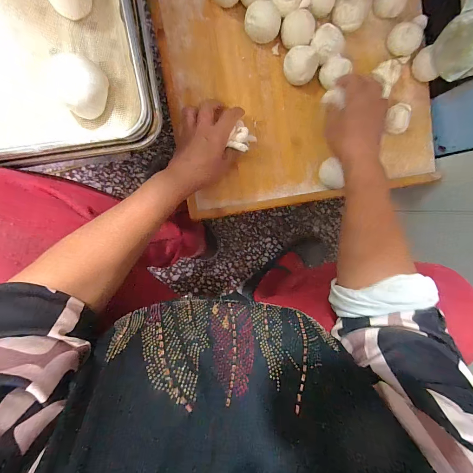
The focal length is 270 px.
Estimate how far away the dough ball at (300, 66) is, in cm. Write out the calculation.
Edges: (300, 45), (300, 86)
Physical span ≈ 6.2 cm
Span in the image = 86 − 45 = 41 px
Depth = focal length × physical span / span in the image = 270 × 6.2 / 41 = 40.8 cm
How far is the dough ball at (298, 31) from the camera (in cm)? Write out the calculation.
Edges: (298, 8), (298, 45)
Physical span ≈ 5.5 cm
Span in the image = 45 − 8 = 37 px
Depth = focal length × physical span / span in the image = 270 × 5.5 / 37 = 40.1 cm
